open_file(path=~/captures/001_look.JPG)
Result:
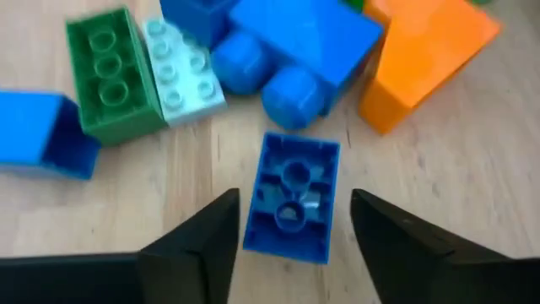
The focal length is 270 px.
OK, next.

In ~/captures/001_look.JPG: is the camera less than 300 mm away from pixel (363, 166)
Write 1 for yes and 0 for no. 1
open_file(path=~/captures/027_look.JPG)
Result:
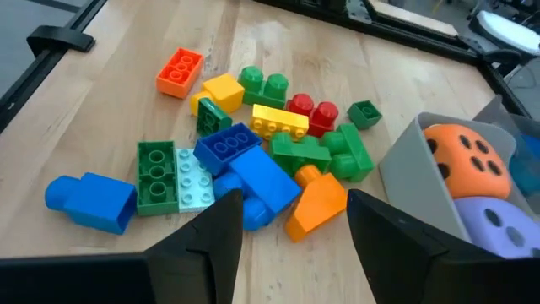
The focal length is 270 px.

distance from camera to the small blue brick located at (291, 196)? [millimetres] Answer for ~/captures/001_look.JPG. From where the picture was taken, the small blue brick located at (291, 196) is about 105 mm away.
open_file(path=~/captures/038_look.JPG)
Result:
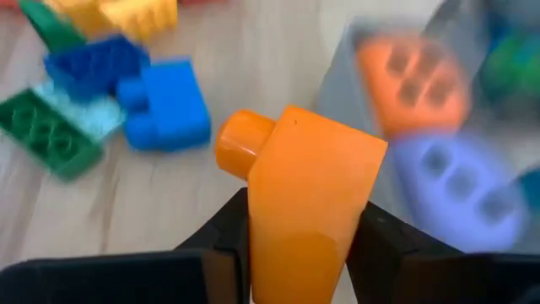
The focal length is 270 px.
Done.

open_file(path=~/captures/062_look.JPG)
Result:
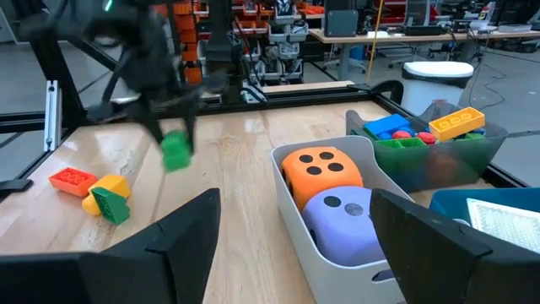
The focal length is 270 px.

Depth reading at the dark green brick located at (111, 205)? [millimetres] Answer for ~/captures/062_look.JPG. From where the picture was taken, the dark green brick located at (111, 205) is about 341 mm away.
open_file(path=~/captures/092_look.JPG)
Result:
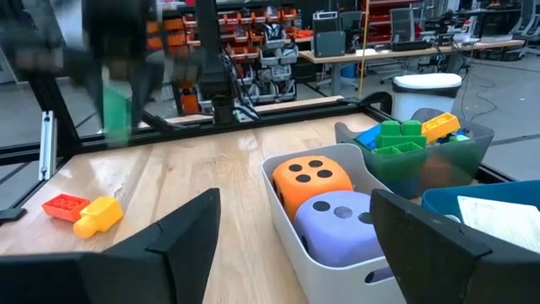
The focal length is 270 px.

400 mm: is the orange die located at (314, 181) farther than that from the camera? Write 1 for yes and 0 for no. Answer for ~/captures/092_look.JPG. 0
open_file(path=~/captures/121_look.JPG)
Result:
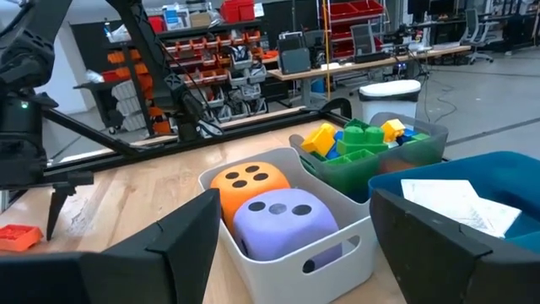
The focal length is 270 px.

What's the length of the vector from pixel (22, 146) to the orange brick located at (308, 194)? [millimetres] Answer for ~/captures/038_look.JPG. As the crow flies, pixel (22, 146) to the orange brick located at (308, 194) is 218 mm.
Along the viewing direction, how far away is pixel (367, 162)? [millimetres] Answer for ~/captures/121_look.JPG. Pixel (367, 162) sits 330 mm from the camera.
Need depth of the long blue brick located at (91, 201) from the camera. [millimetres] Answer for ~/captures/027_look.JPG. Seen from the camera, the long blue brick located at (91, 201) lies at a depth of 198 mm.
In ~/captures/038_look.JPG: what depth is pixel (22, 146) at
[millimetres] Pixel (22, 146) is at a depth of 191 mm.
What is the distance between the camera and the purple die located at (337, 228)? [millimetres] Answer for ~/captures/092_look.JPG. From the lens, the purple die located at (337, 228) is about 229 mm away.
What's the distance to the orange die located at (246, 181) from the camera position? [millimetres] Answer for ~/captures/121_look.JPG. From where the picture was taken, the orange die located at (246, 181) is about 308 mm away.
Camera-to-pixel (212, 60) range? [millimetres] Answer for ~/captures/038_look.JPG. The depth of pixel (212, 60) is 263 mm.
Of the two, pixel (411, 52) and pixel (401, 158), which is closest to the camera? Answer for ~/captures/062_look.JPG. Looking at pixel (411, 52) and pixel (401, 158), the camera sits closer to pixel (401, 158).
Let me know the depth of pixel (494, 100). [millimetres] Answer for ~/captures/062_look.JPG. The distance from the camera to pixel (494, 100) comes out to 3017 mm.
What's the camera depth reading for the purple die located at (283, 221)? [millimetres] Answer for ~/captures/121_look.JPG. The purple die located at (283, 221) appears at a camera distance of 230 mm.
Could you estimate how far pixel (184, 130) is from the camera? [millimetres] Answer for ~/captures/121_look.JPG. Measured from the camera, pixel (184, 130) is 675 mm away.
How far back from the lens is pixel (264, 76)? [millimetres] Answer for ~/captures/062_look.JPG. The distance from the camera to pixel (264, 76) is 2268 mm.
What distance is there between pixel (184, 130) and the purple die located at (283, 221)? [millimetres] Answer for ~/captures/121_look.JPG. The 3D distance between pixel (184, 130) and the purple die located at (283, 221) comes to 512 mm.
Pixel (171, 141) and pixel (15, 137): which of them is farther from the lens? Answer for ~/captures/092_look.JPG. Of pixel (171, 141) and pixel (15, 137), the more distant from the viewpoint is pixel (15, 137).
